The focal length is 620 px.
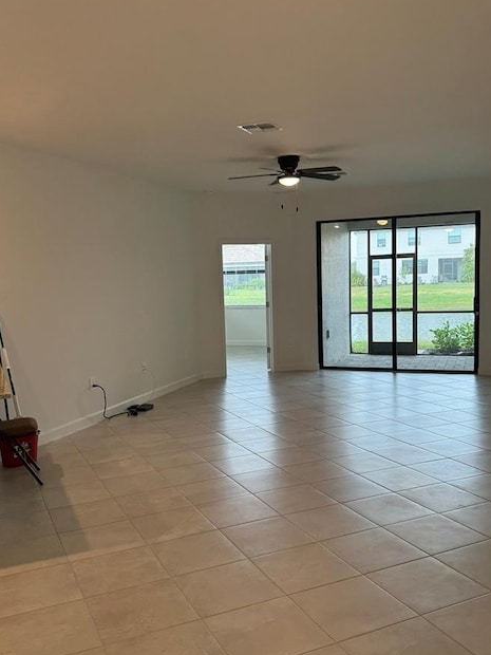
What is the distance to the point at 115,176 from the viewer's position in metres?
6.82

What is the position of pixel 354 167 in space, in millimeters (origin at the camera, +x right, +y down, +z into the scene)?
(1227, -1800, 6973)

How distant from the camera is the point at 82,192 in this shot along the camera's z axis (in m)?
6.27

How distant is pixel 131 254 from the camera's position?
715 centimetres

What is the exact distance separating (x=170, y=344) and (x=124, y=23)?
5528 mm

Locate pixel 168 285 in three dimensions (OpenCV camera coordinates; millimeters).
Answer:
(-995, -537, 8003)

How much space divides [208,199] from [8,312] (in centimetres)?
417

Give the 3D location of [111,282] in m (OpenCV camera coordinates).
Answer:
(-1.46, -0.49, 6.76)

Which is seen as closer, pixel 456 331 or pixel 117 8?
pixel 117 8

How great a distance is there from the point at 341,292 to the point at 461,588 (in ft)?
23.0

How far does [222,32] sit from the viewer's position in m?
2.94

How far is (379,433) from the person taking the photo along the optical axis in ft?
18.9

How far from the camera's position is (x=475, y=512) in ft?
12.5

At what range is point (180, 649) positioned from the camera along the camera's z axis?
2.53m

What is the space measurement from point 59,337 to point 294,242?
14.4ft

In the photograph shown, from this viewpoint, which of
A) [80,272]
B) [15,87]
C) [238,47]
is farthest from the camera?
[80,272]

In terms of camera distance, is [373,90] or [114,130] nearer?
[373,90]

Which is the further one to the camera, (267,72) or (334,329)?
(334,329)

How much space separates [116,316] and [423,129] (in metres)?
3.71

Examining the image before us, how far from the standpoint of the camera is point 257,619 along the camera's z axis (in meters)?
2.72

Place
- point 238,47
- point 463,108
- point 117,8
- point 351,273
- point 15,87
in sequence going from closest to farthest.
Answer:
point 117,8 → point 238,47 → point 15,87 → point 463,108 → point 351,273

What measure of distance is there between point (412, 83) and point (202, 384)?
5571mm

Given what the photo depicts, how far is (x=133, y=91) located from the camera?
12.6ft
